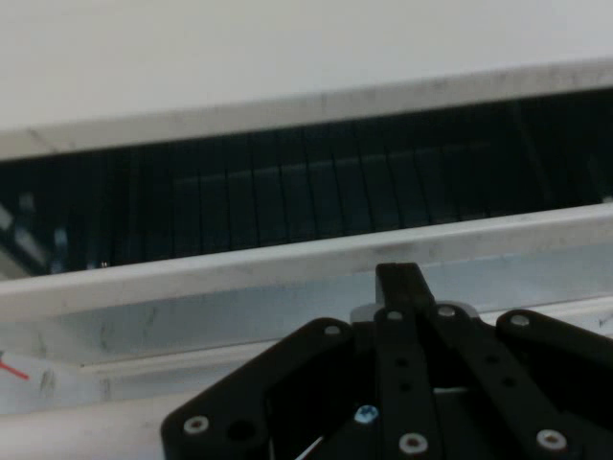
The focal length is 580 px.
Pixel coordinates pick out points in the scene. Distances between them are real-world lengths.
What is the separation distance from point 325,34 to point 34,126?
0.327ft

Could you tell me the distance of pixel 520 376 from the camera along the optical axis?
112mm

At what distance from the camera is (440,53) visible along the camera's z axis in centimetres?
19.3

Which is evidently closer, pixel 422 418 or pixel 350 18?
pixel 422 418

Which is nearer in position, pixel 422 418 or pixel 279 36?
pixel 422 418

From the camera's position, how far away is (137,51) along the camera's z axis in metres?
0.198

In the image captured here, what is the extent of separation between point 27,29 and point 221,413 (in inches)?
6.40

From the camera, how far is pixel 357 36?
19.8cm

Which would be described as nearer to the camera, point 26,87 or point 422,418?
point 422,418

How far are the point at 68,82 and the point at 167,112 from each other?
3.5cm

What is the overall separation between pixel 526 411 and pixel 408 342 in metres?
0.033

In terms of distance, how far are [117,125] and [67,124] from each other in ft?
0.050

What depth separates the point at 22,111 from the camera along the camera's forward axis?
0.619 feet

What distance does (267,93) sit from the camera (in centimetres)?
18.9

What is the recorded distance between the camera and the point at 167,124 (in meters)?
0.191

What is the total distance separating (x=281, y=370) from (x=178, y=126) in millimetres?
101

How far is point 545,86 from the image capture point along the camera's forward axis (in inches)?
7.78

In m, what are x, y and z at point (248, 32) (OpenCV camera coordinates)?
(-0.020, -0.068, 0.200)

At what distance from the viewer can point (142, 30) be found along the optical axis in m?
0.202

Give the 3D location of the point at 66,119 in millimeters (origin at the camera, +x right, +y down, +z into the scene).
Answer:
(-77, -35, 187)

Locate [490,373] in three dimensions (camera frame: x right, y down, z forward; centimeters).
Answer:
(3.6, 2.8, 11.3)
